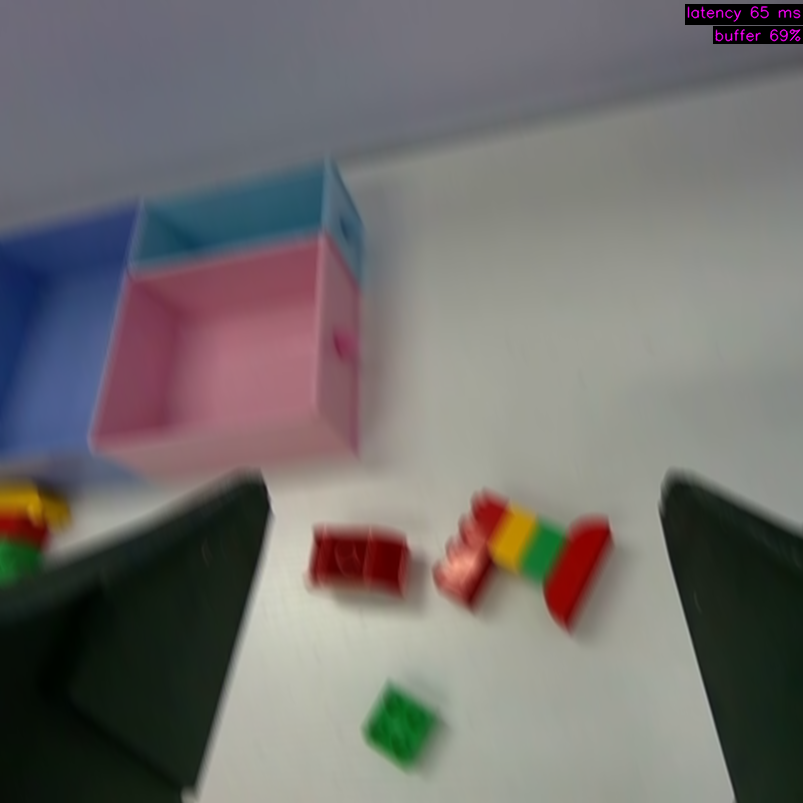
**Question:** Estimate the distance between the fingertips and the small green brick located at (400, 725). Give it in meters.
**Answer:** 0.275

